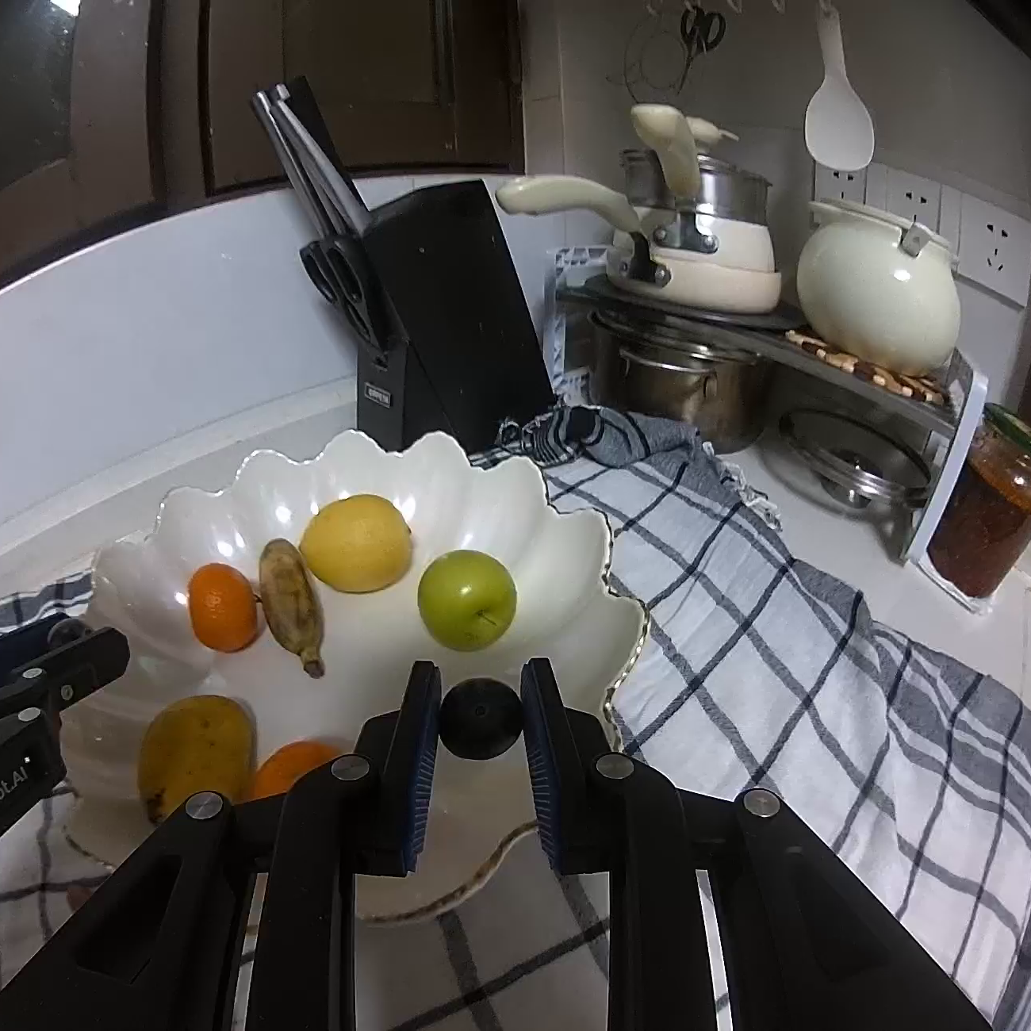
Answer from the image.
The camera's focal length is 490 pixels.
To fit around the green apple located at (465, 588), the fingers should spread 2 in.
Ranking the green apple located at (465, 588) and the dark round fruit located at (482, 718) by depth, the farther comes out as the green apple.
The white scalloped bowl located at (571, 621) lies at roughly 9 in from the camera.
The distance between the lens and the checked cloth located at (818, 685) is 8 in.
